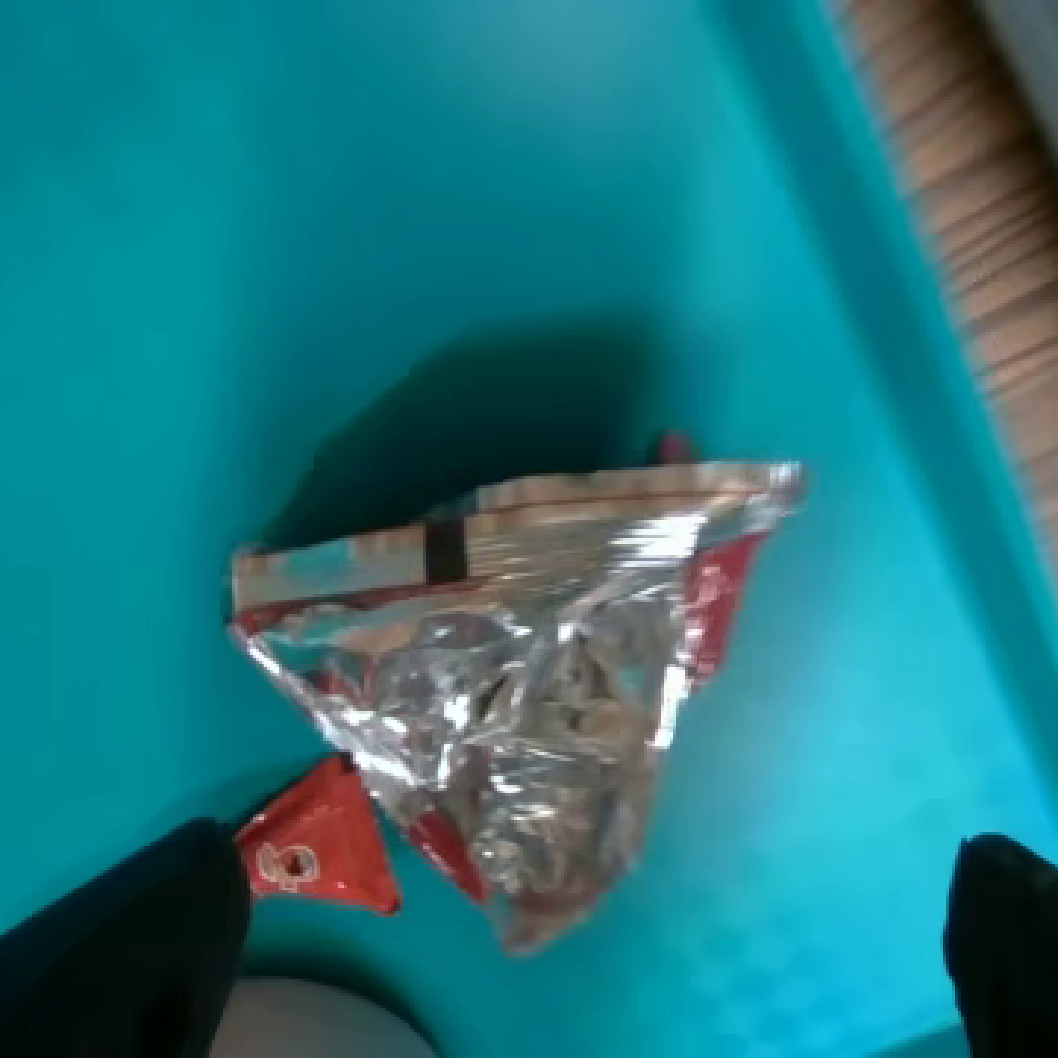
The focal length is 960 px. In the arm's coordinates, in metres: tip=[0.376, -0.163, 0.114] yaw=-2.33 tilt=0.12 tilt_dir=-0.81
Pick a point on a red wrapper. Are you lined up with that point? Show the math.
Red wrapper: pixel (312, 847)
Where the gripper would land: (593, 566)
Offset right in the image ≈ -0.064 m
Offset up in the image ≈ -0.080 m
Image right, in the arm's axes = (cos(yaw), sin(yaw)) = (cos(-2.33), sin(-2.33)) = (-0.688, -0.725)
Image up, in the arm's axes = (-sin(yaw), cos(yaw)) = (0.725, -0.688)
Move = offset right * image right + offset up * image up = -0.064 * (-0.688, -0.725) + (-0.080) * (0.725, -0.688) = (-0.014, 0.101) m
New position = tip + move = (0.376, -0.163) + (-0.014, 0.101) = (0.362, -0.062) m
Length of the move = sqrt((-0.014)^2 + 0.101^2) = 0.102 m
Lined up (within 0.02 m)? 0.102 >= 0.02, so no
